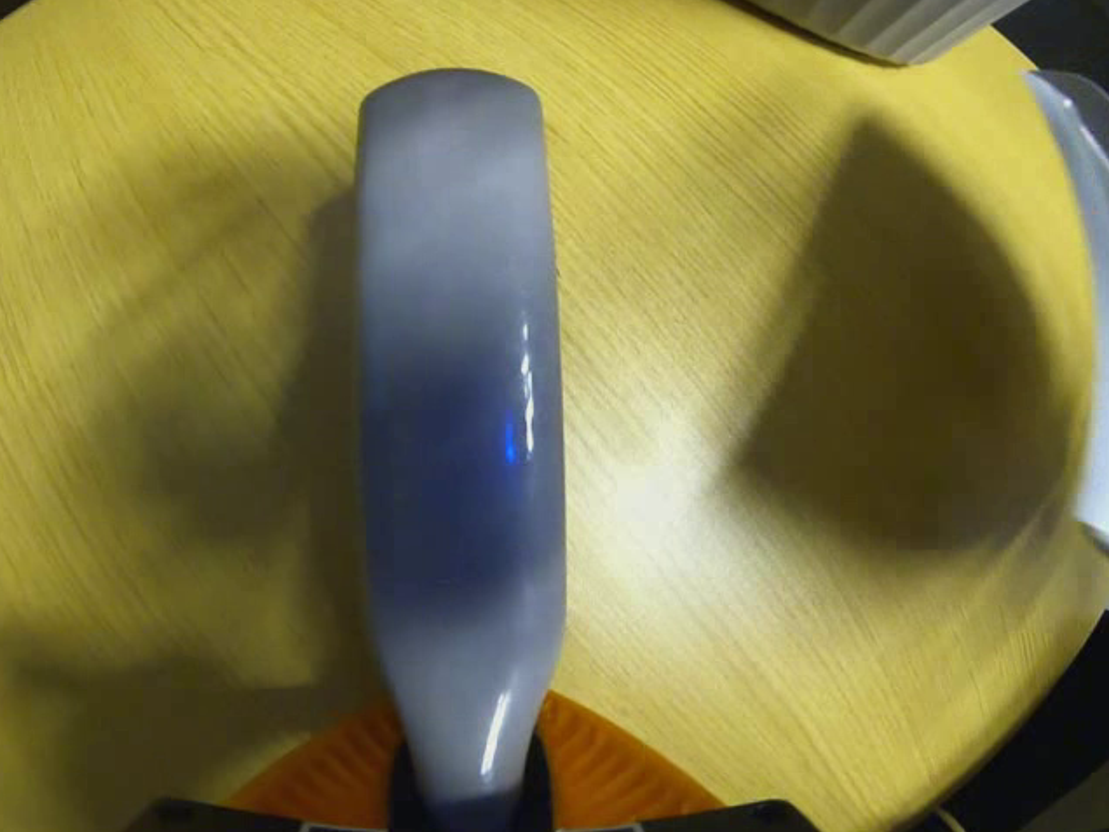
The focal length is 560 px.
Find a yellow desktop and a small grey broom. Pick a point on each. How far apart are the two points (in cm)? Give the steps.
Yellow desktop: at (60, 372), depth ≈ 13.6 cm
Small grey broom: at (459, 407), depth ≈ 8.7 cm
Gap in the image plane ≈ 12.6 cm
Depth gap = 13.6 − 8.7 = 4.9 cm
Straight-line distance = √(gap in the image plane² + depth gap²) = √(12.6² + 4.9²) = 13.5 cm
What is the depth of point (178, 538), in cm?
13.9
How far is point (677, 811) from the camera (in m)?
0.07
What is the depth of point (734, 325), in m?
0.15
